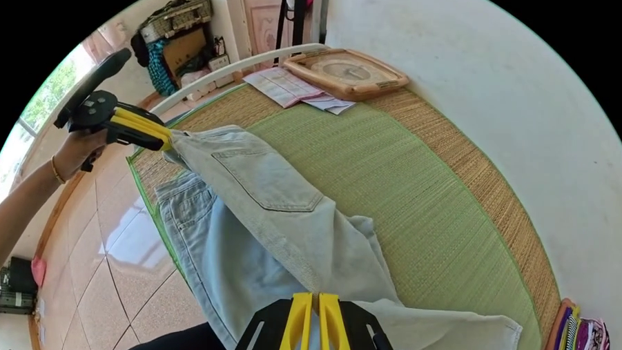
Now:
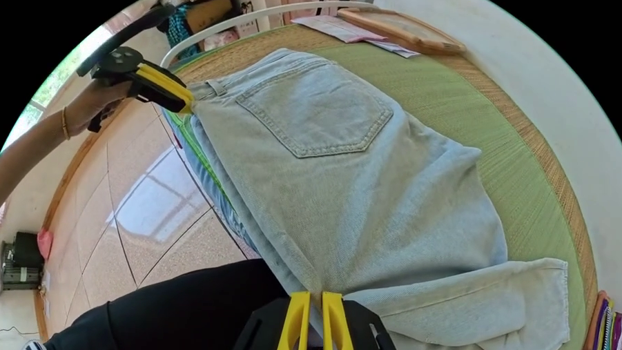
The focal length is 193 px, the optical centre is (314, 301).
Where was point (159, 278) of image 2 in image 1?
[149, 316]
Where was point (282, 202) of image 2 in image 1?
[223, 291]
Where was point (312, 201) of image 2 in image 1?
[242, 288]
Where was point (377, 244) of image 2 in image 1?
hidden
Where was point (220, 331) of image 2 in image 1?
out of view
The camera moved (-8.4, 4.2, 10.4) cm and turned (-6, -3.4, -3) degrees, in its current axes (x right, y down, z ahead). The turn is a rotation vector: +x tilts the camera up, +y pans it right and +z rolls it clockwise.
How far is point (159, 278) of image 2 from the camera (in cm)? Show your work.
Same point in image 1: (149, 316)
Lens distortion: too large to triangulate
Estimated depth ≈ 62.9 cm
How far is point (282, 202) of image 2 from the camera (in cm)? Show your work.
Same point in image 1: (223, 291)
Lens distortion: too large to triangulate
Estimated depth ≈ 16.2 cm
